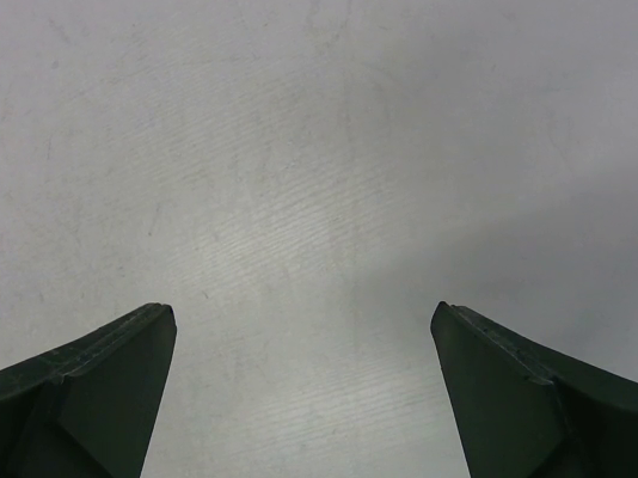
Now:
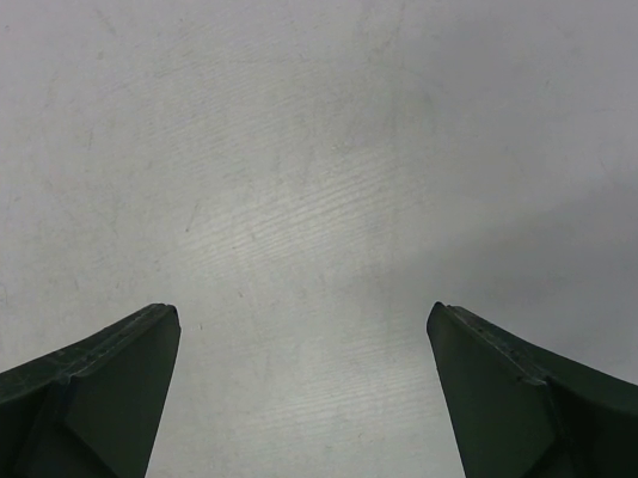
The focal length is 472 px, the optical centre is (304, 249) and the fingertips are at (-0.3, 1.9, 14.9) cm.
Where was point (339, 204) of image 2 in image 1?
[299, 198]
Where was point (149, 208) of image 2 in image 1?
[111, 214]
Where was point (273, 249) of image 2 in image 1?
[236, 247]
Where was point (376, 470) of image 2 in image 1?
[353, 465]
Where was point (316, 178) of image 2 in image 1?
[274, 174]
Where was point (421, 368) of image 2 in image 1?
[391, 358]
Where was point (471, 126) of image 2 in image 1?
[424, 113]
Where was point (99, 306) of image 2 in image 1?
[65, 317]
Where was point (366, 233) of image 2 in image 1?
[327, 226]
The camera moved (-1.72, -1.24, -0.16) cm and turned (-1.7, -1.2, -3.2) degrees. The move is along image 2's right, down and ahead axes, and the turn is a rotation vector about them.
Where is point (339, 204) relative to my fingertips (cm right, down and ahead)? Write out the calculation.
Same point in image 1: (299, 198)
Lens distortion: small
Without the rotation = (299, 198) rotated by (1.7, 1.2, 3.2) degrees = (312, 184)
Parallax in x = 312 - 339 = -27 px
Pixels from centre = 312 - 304 = 8 px
Depth = (focal length * move right - pixels from centre * move ahead) / parallax = (472 * (-1.72) - 8 * (-0.16)) / (-27) = (-811.84 - (-1.28)) / (-27) = -810.56 / (-27) = 30.0 cm
Right of the camera = (x - centre x) * depth / focal length = (339 - 304) * 30.0 / 472 = 2.2 cm
Down from the camera = (y - centre y) * depth / focal length = (204 - 249) * 30.0 / 472 = -2.9 cm
Offset = (right, down, depth) - fingertips = (2.2, -2.9, 30.0) - (-0.3, 1.9, 14.9) = (2.5, -4.8, 15.1) cm
Between the fingers? no
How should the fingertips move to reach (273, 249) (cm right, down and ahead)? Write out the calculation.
Same point in image 1: (236, 247)
Lens distortion: small
Without the rotation = (236, 247) rotated by (1.7, 1.2, 3.2) degrees = (247, 230)
Parallax in x = 247 - 273 = -26 px
Pixels from centre = 247 - 304 = -57 px
Depth = (focal length * move right - pixels from centre * move ahead) / parallax = (472 * (-1.72) - (-57) * (-0.16)) / (-26) = (-811.84 - 9.12) / (-26) = -820.96 / (-26) = 31.6 cm
Right of the camera = (x - centre x) * depth / focal length = (273 - 304) * 31.6 / 472 = -2.1 cm
Down from the camera = (y - centre y) * depth / focal length = (249 - 249) * 31.6 / 472 = 0.0 cm
Offset = (right, down, depth) - fingertips = (-2.1, 0.0, 31.6) - (-0.3, 1.9, 14.9) = (-1.8, -1.9, 16.7) cm
Between the fingers? no
